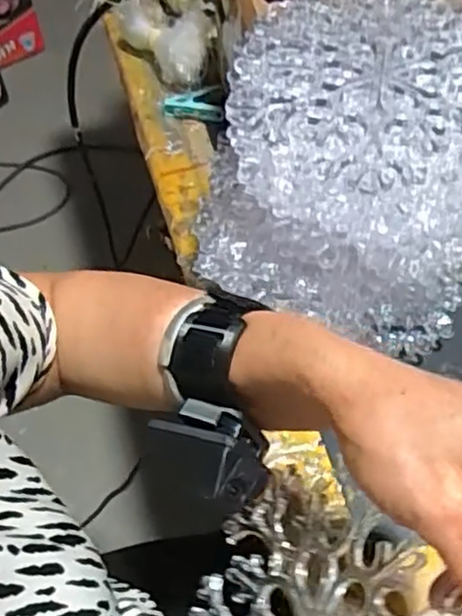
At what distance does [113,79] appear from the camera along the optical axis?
63.80 inches

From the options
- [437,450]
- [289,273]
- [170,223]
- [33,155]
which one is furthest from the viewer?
[33,155]

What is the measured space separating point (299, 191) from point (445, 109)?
0.087 m

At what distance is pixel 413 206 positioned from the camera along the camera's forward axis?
0.374 m

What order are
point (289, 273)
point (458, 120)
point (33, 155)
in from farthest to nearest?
point (33, 155) > point (289, 273) > point (458, 120)

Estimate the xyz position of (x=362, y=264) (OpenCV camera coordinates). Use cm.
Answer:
(7.4, -2.2, 40.5)

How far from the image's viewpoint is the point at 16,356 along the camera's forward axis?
0.343 meters

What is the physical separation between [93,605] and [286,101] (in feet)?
0.923

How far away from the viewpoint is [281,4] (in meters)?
0.465

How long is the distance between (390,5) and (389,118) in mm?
97

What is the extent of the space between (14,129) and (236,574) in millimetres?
1612

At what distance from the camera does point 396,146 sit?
1.240 feet

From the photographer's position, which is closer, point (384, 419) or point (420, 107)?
point (384, 419)

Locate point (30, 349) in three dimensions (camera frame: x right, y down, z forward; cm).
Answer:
(-10.4, 2.3, 35.3)

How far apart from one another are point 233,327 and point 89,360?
0.097m

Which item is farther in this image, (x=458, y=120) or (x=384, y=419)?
(x=458, y=120)

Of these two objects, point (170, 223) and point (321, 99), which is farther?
point (170, 223)

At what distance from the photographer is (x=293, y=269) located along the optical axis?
1.394 ft

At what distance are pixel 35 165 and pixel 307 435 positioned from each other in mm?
1408

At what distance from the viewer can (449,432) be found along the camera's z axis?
0.230 metres

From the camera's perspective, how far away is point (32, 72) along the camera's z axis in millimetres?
1959

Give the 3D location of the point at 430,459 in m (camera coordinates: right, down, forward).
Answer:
(0.066, 0.051, 0.227)

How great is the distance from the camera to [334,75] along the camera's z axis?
16.03 inches
